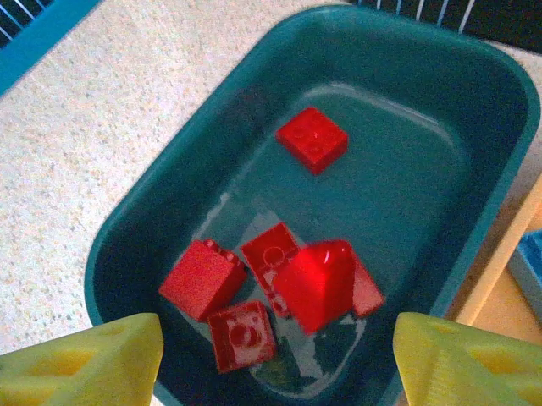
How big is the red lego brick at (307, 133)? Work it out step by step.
True span ≈ 4.3 cm
Edges: (293, 119), (335, 159)
Span in the image = √((335 − 293)² + (159 − 119)²) = 58 px
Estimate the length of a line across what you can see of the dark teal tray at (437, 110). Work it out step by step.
True span ≈ 16.6 cm
Edges: (175, 137), (453, 297)
Span in the image = √((453 − 175)² + (297 − 137)²) = 321 px
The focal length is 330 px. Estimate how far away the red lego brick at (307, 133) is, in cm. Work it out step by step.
Distance from the camera = focal length × true span ÷ span in the image = 330 × 4.3 ÷ 58 = 24.5 cm
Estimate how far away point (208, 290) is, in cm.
18.9
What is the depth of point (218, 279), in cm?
19.1
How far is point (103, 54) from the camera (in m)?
0.34
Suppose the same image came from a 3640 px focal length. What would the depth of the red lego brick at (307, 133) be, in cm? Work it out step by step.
Distance from the camera = focal length × true span ÷ span in the image = 3640 × 4.3 ÷ 58 = 269.9 cm
